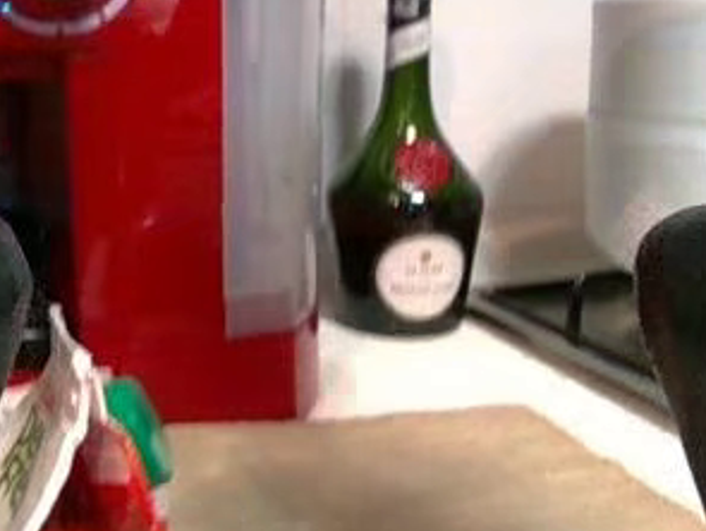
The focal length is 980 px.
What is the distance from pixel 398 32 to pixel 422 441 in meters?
0.259

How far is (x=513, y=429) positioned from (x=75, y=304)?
20.5 cm

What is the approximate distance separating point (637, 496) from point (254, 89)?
0.739 ft

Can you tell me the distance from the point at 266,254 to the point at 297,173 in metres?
0.040

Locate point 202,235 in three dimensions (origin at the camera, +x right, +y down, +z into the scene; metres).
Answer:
(-0.066, -0.012, 0.421)

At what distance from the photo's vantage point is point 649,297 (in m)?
0.102

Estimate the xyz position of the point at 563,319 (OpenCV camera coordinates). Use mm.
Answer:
(124, 32, 604)

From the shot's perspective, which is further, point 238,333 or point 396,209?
point 396,209

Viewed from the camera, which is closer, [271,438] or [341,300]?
[271,438]

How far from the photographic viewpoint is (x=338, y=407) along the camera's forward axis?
49.1cm

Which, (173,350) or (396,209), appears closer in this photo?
(173,350)

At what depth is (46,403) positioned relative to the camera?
22.8cm

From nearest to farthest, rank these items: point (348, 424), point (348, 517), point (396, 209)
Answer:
point (348, 517), point (348, 424), point (396, 209)

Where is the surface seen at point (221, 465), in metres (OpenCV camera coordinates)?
(-0.055, 0.083, 0.409)

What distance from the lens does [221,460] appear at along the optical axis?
41.2 cm

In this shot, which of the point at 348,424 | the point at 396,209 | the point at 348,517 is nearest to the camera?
the point at 348,517

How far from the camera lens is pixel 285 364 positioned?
1.490ft

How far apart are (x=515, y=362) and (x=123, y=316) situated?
0.241 metres

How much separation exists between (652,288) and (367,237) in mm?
488

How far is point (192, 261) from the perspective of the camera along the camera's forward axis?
1.383 ft

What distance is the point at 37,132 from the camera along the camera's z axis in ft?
1.387

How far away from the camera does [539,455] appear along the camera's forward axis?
17.25 inches

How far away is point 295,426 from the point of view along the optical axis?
0.452m
